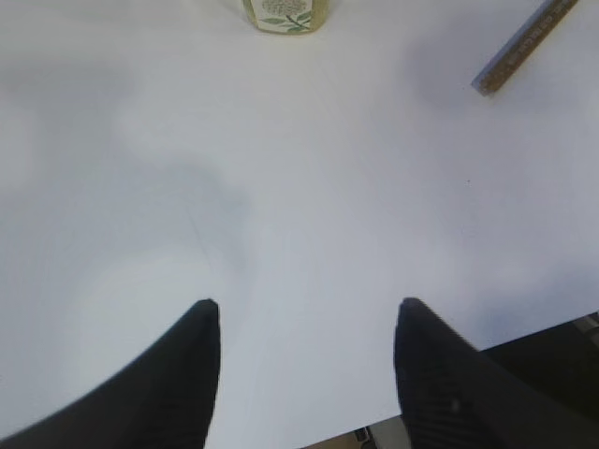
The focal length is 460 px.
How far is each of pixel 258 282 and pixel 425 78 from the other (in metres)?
0.192

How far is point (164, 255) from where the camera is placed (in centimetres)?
33.7

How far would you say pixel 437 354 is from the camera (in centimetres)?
9.0

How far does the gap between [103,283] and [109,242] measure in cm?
3.0

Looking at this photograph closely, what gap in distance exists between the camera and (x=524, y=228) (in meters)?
0.335

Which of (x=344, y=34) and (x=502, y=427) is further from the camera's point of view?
(x=344, y=34)

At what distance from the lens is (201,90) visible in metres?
0.337

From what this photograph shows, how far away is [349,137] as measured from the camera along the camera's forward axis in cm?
33.6

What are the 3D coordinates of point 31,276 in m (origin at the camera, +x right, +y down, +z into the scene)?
(-0.195, 0.048, 0.337)

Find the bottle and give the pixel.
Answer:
(285, 12)

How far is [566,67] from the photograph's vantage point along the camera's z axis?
13.20 inches

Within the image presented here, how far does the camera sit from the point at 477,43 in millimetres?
336

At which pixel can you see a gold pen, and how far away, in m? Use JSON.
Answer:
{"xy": [523, 45], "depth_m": 0.327}

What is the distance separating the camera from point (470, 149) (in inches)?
13.20

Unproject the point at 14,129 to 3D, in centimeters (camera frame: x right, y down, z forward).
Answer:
(-20.7, -5.9, 33.8)

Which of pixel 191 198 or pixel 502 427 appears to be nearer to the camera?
pixel 502 427

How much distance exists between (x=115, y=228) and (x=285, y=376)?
164 millimetres

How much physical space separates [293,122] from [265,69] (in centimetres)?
4.3
